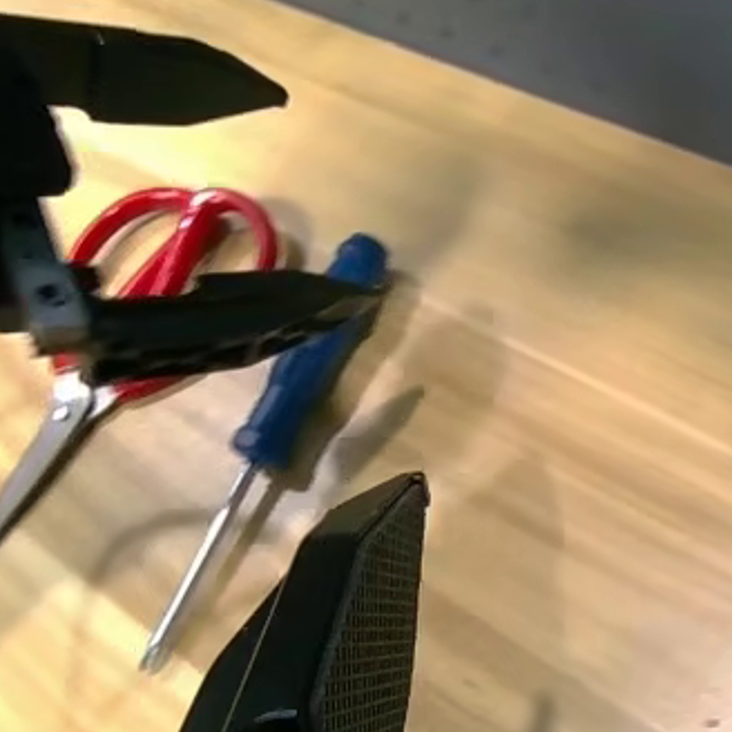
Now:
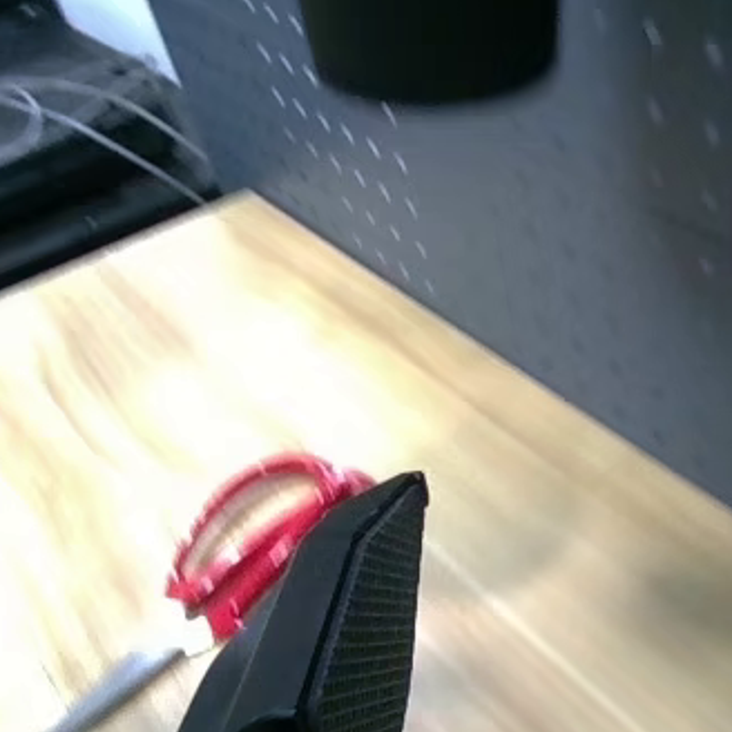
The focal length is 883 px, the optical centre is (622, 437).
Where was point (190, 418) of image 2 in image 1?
hidden
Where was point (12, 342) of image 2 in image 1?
out of view
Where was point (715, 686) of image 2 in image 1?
[664, 319]
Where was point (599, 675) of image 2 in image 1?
[539, 336]
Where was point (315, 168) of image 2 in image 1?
out of view
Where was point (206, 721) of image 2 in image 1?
on the gripper
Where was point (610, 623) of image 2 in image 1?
[540, 282]
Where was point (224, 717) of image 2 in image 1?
on the gripper
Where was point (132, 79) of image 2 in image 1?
out of view
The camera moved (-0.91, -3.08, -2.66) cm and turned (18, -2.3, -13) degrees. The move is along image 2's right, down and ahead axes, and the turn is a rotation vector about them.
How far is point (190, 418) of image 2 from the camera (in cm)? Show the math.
In image 1: hidden, so can't triangulate
Depth by eye ~ 40.6 cm
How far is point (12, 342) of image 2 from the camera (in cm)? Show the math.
In image 1: out of view, so can't triangulate
Depth by eye ~ 45.3 cm
